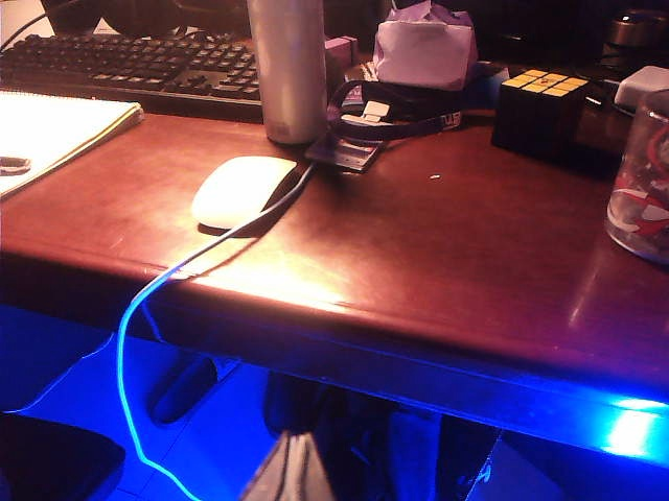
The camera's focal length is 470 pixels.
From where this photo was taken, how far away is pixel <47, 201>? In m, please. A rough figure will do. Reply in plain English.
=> Pixel <47, 201> sits 0.40 m from the camera.
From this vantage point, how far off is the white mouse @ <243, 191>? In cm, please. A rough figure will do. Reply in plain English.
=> Looking through the camera, the white mouse @ <243, 191> is about 37 cm away.
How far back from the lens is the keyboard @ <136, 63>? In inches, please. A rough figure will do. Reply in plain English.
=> Looking through the camera, the keyboard @ <136, 63> is about 24 in away.
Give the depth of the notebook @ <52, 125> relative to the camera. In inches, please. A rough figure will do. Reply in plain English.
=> The camera is separated from the notebook @ <52, 125> by 20 in.
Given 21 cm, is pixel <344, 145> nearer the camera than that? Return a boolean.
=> False
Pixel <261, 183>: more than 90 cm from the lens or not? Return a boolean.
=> False
